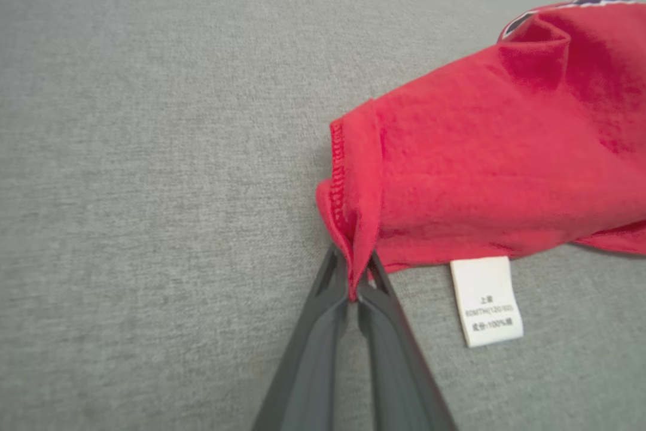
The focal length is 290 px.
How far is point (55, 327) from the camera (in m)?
0.078
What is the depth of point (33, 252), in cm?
8.6
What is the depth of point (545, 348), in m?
0.117
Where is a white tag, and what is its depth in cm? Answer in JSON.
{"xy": [490, 316], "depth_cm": 11.3}
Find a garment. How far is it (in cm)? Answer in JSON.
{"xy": [557, 142], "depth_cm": 12.4}
